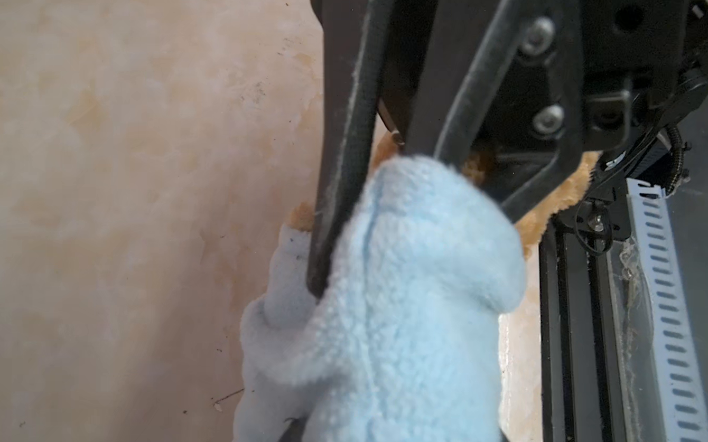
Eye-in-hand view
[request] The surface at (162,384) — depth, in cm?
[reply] 25.8 centimeters, roughly.
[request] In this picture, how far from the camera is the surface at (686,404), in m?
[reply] I'd say 0.248 meters.
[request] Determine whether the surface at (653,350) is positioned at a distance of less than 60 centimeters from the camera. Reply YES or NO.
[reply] YES.
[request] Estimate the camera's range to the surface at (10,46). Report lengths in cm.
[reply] Roughly 39.2 centimeters from the viewpoint.
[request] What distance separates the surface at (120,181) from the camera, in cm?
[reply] Roughly 32.8 centimeters from the viewpoint.
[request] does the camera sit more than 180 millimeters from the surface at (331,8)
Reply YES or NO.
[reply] NO.
